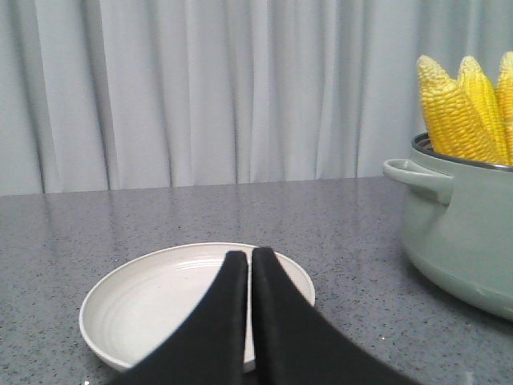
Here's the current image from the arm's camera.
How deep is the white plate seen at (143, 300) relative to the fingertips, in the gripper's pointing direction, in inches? 7.9 inches
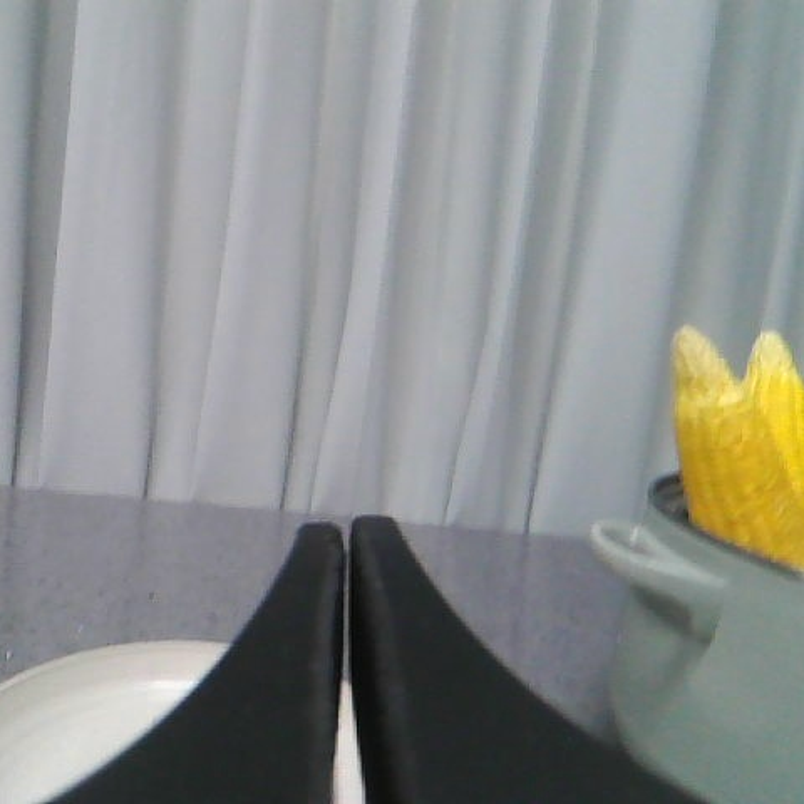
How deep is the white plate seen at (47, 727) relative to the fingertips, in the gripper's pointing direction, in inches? 7.3 inches
